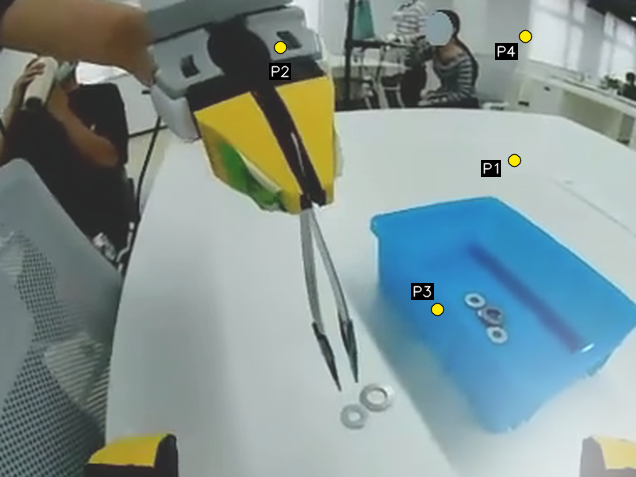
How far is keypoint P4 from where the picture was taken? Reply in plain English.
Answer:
From the lens, keypoint P4 is about 334.6 cm away.
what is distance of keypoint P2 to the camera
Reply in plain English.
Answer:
Seen from the camera, keypoint P2 lies at a depth of 13.6 cm.
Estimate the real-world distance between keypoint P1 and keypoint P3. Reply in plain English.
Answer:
A straight line from keypoint P1 to keypoint P3 would be 45.2 cm long.
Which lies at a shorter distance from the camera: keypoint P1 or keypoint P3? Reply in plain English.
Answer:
In the comparison between keypoint P1 and keypoint P3, the closer to the camera is keypoint P3.
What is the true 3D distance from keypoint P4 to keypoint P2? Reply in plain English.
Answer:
Measured point to point, keypoint P4 and keypoint P2 are 477.7 cm apart.
